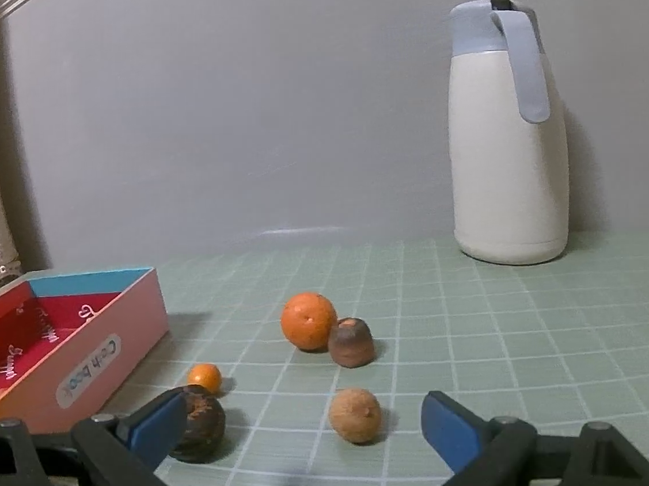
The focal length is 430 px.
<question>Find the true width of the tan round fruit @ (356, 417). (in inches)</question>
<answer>1.0</answer>
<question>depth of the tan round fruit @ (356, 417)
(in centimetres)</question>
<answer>20.2</answer>
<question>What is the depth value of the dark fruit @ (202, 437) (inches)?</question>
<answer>8.1</answer>
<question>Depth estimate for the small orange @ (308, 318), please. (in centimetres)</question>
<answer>29.1</answer>
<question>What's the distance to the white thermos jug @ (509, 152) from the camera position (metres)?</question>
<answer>0.351</answer>
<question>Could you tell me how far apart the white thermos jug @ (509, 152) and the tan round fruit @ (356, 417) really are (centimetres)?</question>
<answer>29.3</answer>
